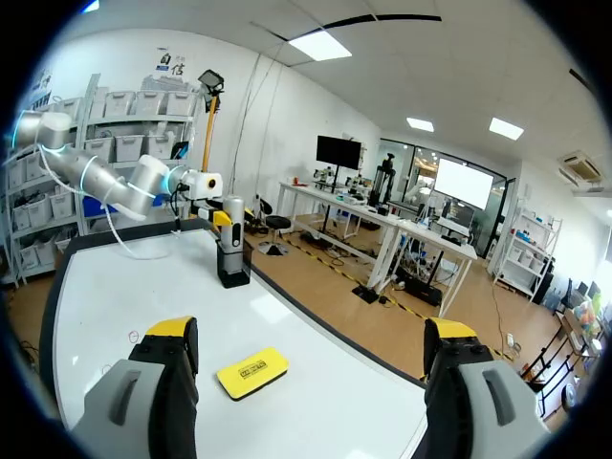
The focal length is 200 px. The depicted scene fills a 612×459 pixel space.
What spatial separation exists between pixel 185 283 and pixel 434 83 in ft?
11.156

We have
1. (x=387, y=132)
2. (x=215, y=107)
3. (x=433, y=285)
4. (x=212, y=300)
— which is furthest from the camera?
(x=387, y=132)

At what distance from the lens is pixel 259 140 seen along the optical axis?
2.657 m

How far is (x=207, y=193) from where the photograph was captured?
43.3cm

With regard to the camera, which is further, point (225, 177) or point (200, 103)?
point (225, 177)

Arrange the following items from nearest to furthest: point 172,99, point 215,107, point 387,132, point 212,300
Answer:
point 212,300, point 172,99, point 215,107, point 387,132

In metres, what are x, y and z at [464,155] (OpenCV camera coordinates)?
(4.156, -2.139, 3.993)

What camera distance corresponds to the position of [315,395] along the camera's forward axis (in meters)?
0.238

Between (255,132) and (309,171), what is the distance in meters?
1.395

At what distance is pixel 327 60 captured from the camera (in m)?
2.120

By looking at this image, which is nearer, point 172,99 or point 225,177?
point 172,99

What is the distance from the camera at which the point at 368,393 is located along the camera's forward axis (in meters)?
0.246

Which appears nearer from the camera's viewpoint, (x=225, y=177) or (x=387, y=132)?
(x=225, y=177)

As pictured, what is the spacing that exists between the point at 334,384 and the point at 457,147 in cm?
613.0

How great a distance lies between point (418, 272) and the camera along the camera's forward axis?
7.893 ft

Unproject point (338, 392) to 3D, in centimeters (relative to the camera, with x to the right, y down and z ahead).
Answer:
(4.4, 25.3, 24.7)

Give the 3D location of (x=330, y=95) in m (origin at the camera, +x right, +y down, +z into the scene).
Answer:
(0.386, -2.789, 3.341)

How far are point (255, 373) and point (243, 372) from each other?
0.061 ft

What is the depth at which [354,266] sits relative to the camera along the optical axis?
2.408m

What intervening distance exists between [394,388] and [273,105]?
329.1 centimetres

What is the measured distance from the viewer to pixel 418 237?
1521 millimetres

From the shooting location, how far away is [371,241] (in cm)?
349.0

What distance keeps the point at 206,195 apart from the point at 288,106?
10.013 ft
